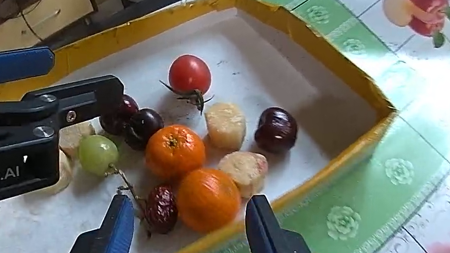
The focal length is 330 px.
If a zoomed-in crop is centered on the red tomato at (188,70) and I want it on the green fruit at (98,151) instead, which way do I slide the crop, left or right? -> left
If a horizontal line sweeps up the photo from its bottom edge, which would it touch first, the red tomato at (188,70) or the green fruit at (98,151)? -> the green fruit
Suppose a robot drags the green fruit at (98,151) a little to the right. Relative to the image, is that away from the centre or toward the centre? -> toward the centre
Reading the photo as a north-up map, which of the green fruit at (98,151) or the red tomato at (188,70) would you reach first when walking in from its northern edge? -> the red tomato
